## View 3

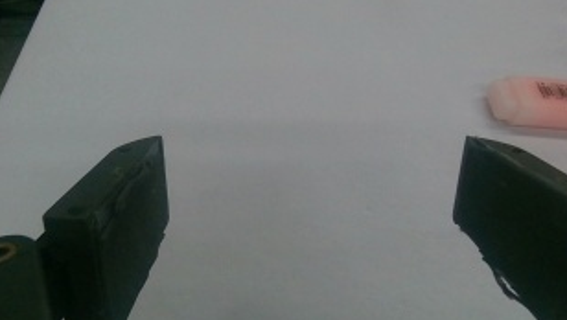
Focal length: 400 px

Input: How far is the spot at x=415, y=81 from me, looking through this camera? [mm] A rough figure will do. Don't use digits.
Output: Two hundred eight millimetres.
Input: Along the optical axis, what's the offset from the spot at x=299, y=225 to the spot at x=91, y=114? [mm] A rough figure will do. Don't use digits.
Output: Twenty-four millimetres.
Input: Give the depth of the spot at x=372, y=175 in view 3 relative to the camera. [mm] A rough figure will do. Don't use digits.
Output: One hundred seventy millimetres.
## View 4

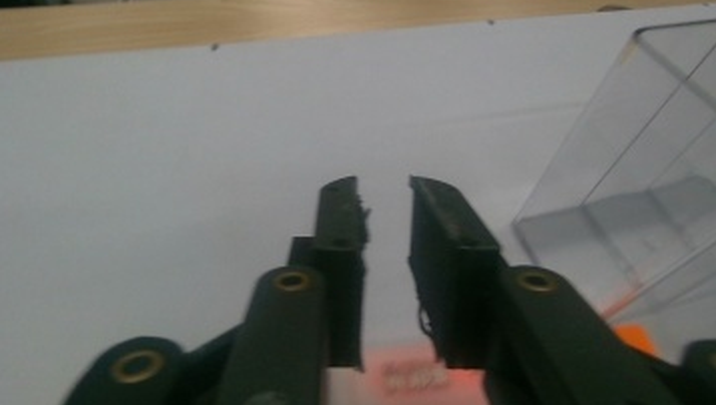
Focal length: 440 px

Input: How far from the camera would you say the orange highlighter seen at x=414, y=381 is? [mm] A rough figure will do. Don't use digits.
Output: One hundred forty-nine millimetres.
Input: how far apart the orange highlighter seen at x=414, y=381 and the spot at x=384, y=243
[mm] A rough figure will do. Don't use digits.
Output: Sixty-eight millimetres.
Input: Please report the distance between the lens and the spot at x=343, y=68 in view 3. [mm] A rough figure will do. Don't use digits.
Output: Two hundred nine millimetres.
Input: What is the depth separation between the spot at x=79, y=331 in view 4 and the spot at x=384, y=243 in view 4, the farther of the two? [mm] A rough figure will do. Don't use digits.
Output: Thirty-nine millimetres.
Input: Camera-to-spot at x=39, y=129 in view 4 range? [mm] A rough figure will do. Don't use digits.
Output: Two hundred twenty-four millimetres.
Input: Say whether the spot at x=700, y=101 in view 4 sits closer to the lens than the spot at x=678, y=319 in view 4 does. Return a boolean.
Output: True
